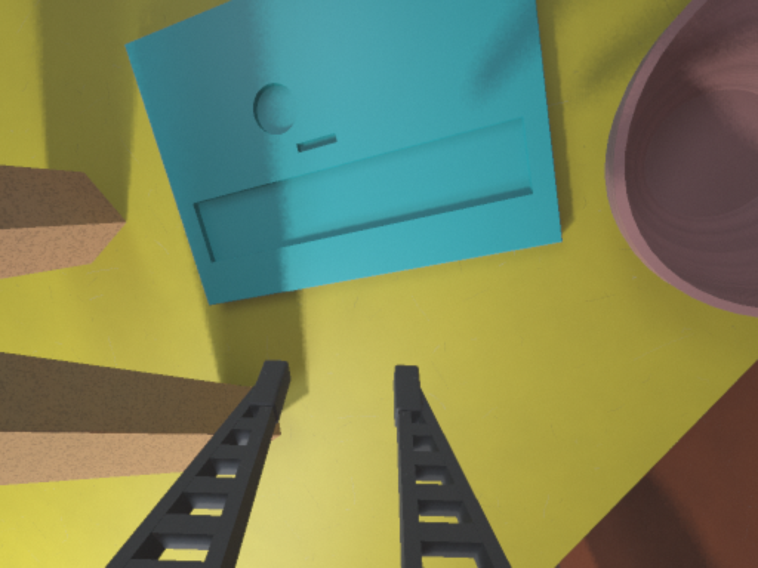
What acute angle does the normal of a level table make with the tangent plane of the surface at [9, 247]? 0 deg
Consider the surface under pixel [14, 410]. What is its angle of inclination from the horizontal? 90 deg
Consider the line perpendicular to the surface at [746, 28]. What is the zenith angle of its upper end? 51 deg
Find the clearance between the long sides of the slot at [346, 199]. 3.7 cm
